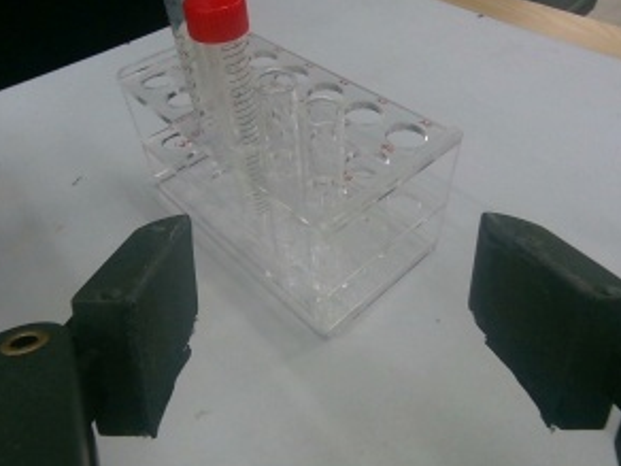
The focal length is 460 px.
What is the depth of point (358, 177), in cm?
17.5
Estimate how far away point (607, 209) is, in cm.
25.1
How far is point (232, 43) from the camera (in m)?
0.153
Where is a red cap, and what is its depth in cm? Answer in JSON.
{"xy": [209, 22], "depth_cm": 14.8}
